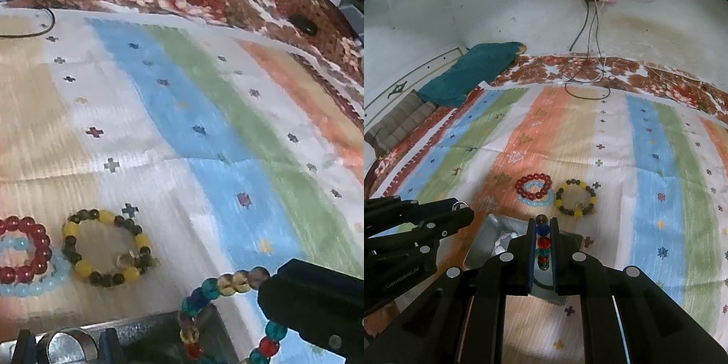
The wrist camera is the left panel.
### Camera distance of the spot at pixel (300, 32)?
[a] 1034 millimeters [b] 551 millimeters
[a] 1034 millimeters

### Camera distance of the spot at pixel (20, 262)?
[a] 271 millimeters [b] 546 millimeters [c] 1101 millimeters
[a] 271 millimeters

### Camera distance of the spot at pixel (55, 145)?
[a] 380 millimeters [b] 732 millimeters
[a] 380 millimeters

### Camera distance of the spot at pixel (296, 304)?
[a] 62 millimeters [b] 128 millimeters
[b] 128 millimeters

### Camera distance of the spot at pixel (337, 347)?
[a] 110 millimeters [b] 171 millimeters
[a] 110 millimeters

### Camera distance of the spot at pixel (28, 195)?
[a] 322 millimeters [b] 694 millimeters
[a] 322 millimeters

